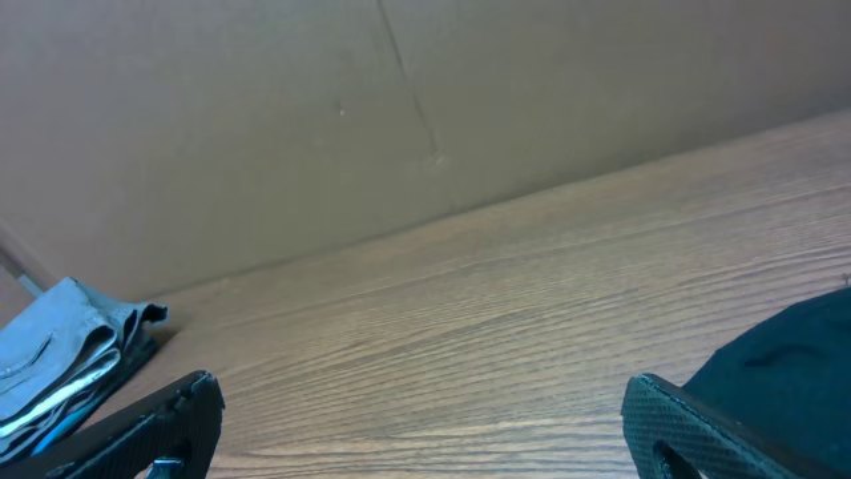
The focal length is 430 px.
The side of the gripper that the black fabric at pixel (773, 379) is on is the right.
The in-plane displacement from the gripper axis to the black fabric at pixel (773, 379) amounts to 8.1 inches to the right and 4.3 inches down.
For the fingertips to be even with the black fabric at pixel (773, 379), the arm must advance 4.8 inches.
